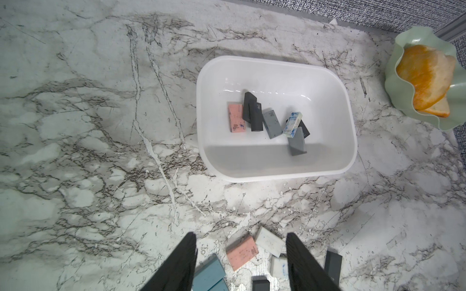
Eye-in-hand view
Could you tell me how long the pink eraser at (245, 252) is in the real world? Round it.
Answer: 4 cm
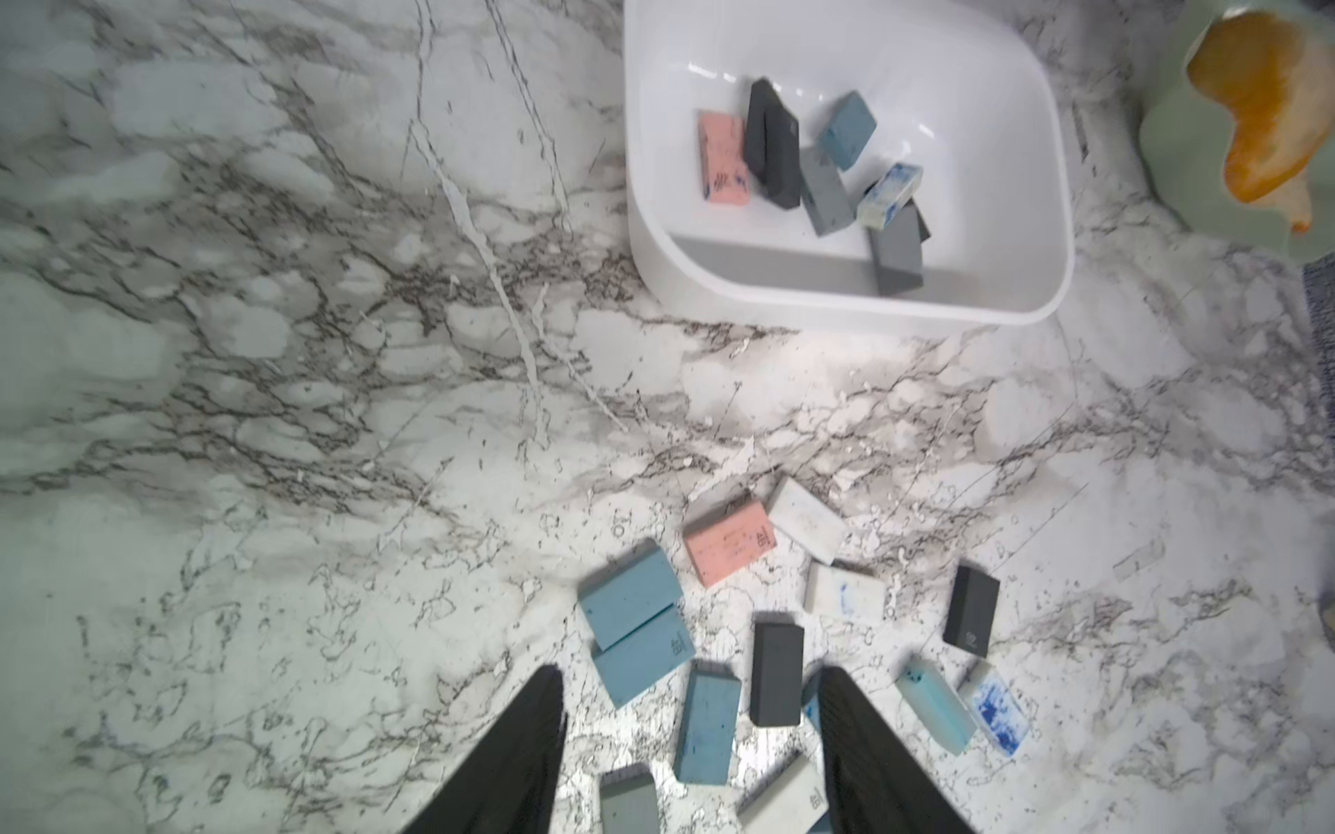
Could you tell me how long the blue eraser at (642, 589) is in the real world? Round it.
Answer: 4 cm
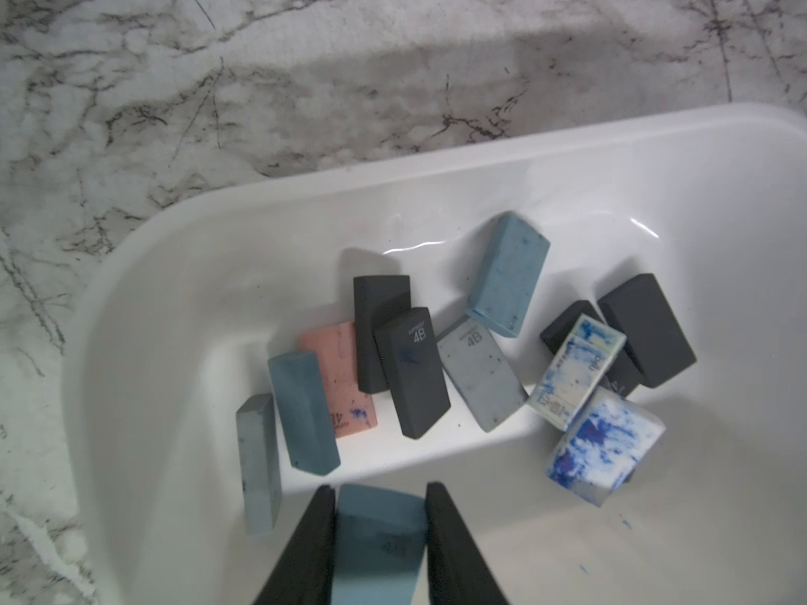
Could you tell me how long the black eraser at (406, 338) is in the real world? Round it.
Answer: 4 cm
